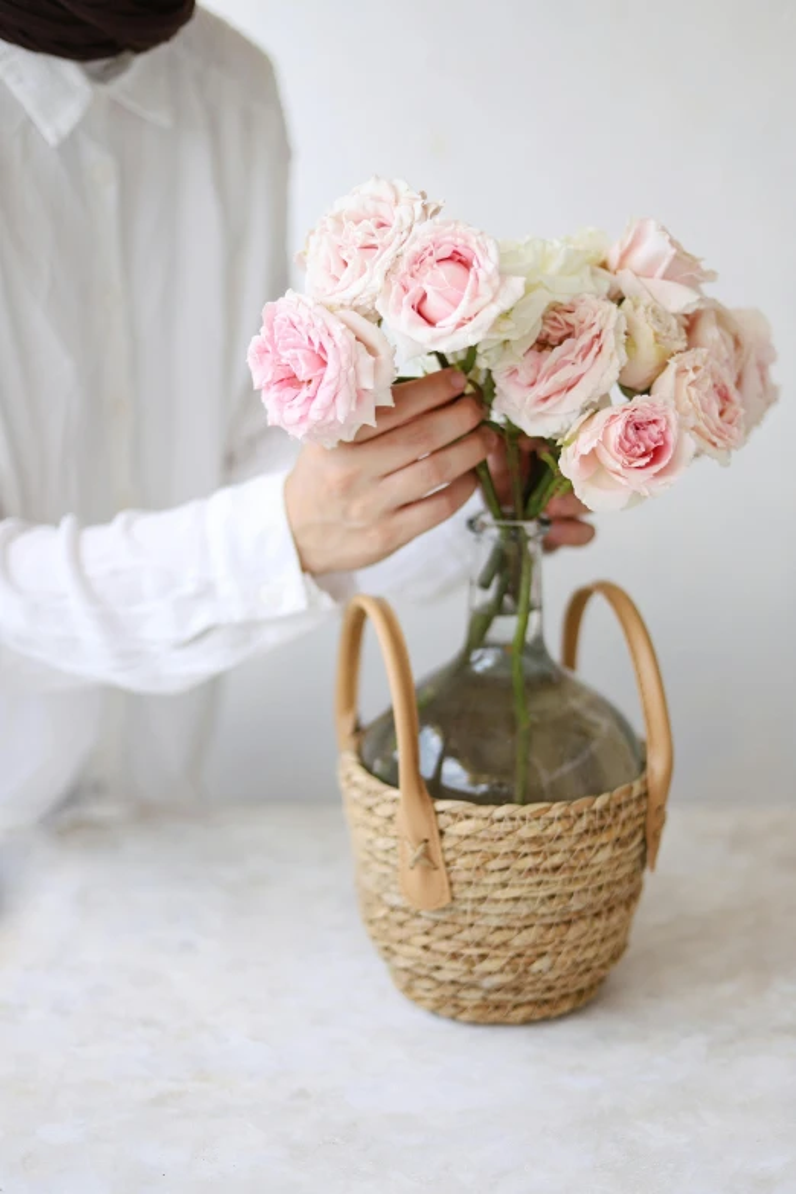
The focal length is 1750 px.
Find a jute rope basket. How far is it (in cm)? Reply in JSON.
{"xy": [499, 860], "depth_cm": 107.5}
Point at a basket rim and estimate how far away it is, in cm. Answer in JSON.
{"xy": [508, 807], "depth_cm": 106.7}
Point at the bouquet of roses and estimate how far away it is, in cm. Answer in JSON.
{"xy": [519, 343], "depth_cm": 102.3}
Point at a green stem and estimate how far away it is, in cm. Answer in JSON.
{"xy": [520, 674], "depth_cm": 112.0}
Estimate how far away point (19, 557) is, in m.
1.230
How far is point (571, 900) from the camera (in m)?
1.096
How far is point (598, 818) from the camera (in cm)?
108.5
